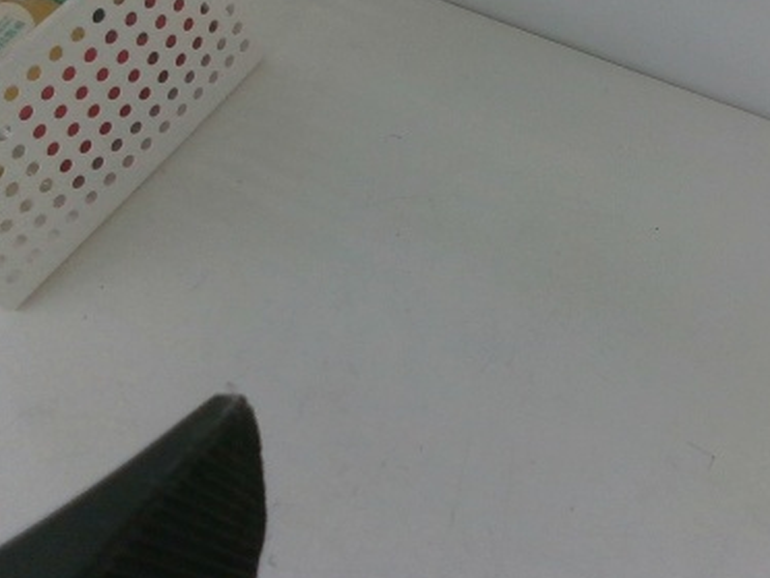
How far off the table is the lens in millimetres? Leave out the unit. 469
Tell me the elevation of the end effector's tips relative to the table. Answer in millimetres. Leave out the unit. 352
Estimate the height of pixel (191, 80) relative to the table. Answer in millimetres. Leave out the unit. 37
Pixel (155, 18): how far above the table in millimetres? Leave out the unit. 99
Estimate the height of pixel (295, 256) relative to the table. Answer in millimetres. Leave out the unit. 0
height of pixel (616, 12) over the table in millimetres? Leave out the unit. 33
